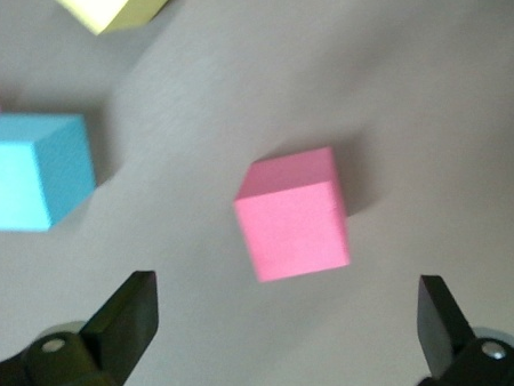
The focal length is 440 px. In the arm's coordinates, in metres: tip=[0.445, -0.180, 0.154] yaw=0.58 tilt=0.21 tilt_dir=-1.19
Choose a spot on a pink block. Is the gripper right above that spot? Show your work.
Pink block: pixel (288, 202)
Going straight down, the gripper lands at: (307, 178)
Error right in the image: about -0.011 m
Error up in the image: about -0.012 m
Image right, in the arm's axes = (cos(yaw), sin(yaw)) = (cos(0.58), sin(0.58)) = (0.836, 0.548)
Image up, in the arm's axes = (-sin(yaw), cos(yaw)) = (-0.548, 0.836)
Move = error right * image right + error up * image up = -0.011 * (0.836, 0.548) + (-0.012) * (-0.548, 0.836) = (-0.003, -0.016) m
Goal = tip + move = (0.445, -0.180) + (-0.003, -0.016) = (0.442, -0.196) m
Distance to move = sqrt((-0.003)^2 + (-0.016)^2) = 0.016 m
Lined up (within 0.02 m)? 0.016 < 0.02, so yes
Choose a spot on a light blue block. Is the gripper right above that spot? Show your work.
Light blue block: pixel (19, 168)
Going straight down, the gripper lands at: (307, 178)
Error right in the image: about -0.175 m
Error up in the image: about 0.011 m
Image right, in the arm's axes = (cos(yaw), sin(yaw)) = (cos(0.58), sin(0.58)) = (0.836, 0.548)
Image up, in the arm's axes = (-sin(yaw), cos(yaw)) = (-0.548, 0.836)
Move = error right * image right + error up * image up = -0.175 * (0.836, 0.548) + 0.011 * (-0.548, 0.836) = (-0.152, -0.087) m
Goal = tip + move = (0.445, -0.180) + (-0.152, -0.087) = (0.293, -0.267) m
Distance to move = sqrt((-0.152)^2 + (-0.087)^2) = 0.175 m
Lined up (within 0.02 m)? 0.175 >= 0.02, so no
